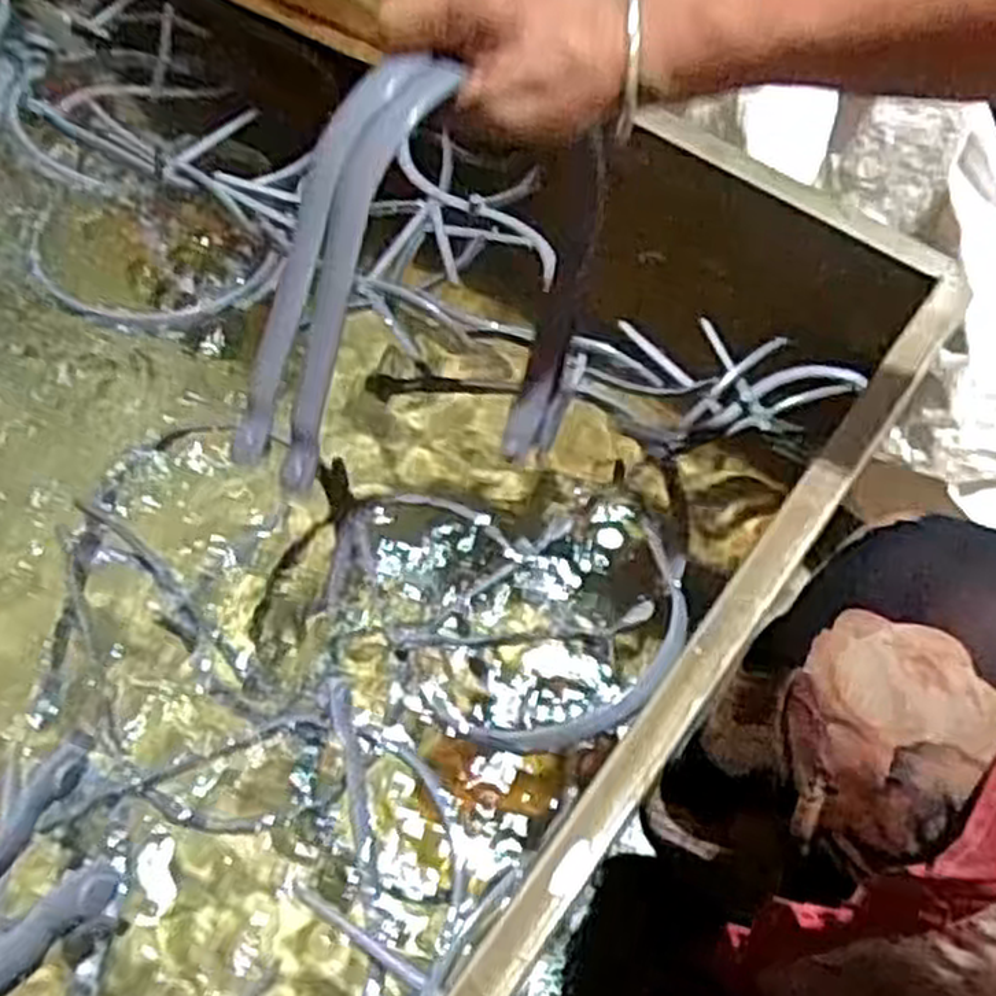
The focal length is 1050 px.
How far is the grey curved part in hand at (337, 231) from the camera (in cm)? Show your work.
Edge pixels: (406, 55), (254, 463)
Physical span ≈ 18.9 cm
Span in the image = √((406 - 254)² + (463 - 55)²) = 435 px
Distance from the camera = focal length · physical span / span in the image = 1050 · 18.9 / 435 = 45.6 cm
